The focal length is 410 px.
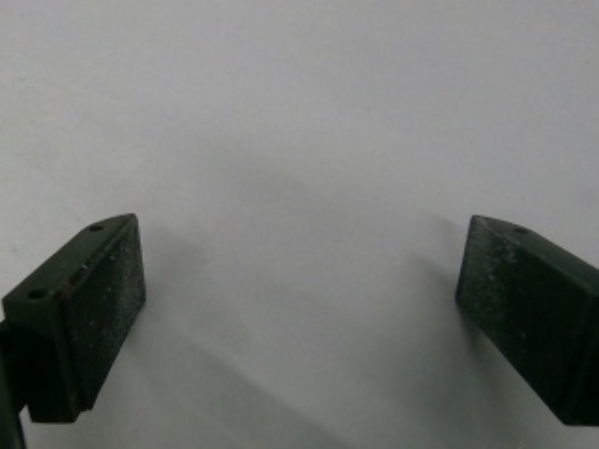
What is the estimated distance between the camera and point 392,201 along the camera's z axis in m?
0.119

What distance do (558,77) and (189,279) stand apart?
14.1 centimetres

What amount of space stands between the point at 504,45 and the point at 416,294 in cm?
10.4

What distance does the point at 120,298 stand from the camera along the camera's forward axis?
7.7 centimetres

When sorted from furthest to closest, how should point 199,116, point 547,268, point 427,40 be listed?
1. point 427,40
2. point 199,116
3. point 547,268

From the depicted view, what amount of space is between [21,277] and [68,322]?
55 mm

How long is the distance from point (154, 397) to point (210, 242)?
0.131 ft

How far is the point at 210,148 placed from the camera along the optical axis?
0.398 ft

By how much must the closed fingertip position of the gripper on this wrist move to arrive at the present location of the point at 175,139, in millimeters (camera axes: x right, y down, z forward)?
(-38, -32, 9)

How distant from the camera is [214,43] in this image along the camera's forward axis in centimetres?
14.1

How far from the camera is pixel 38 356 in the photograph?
0.057 meters

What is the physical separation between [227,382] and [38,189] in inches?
3.00

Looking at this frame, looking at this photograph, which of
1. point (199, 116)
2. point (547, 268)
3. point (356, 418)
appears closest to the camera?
point (547, 268)

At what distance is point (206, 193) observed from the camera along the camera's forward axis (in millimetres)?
114

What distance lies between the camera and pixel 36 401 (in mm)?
59

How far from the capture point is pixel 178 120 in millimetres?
125

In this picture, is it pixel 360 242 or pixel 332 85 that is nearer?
pixel 360 242

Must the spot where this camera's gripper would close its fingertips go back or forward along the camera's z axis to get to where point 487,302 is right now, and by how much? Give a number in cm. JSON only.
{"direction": "back", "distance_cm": 2.8}

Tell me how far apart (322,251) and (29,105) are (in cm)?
10.4

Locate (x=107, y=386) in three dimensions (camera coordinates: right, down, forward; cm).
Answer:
(-4.3, 3.7, 8.8)

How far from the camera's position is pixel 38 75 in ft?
0.422

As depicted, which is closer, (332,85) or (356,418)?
(356,418)

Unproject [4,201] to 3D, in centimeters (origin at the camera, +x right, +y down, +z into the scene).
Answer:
(-8.3, -0.7, 10.8)

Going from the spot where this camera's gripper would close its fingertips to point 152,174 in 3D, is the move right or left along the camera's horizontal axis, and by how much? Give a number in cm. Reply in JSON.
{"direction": "left", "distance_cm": 4.3}

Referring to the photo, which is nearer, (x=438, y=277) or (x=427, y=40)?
(x=438, y=277)

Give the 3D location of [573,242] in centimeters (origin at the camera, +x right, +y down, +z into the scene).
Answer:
(7.5, 0.5, 11.7)

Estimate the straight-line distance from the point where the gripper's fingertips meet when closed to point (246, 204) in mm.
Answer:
19
